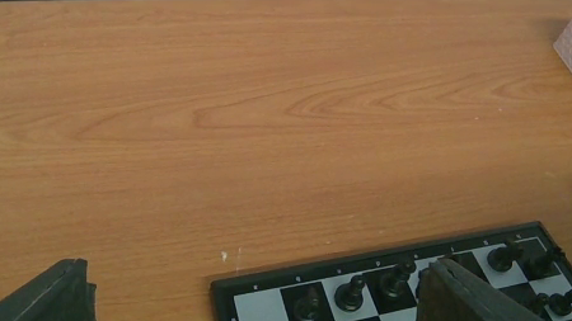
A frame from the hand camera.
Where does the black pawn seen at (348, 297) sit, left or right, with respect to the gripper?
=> Right.
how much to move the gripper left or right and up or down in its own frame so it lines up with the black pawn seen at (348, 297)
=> 6.4cm right, 18.6cm down.
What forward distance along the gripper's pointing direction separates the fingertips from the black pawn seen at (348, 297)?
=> 18.3cm.
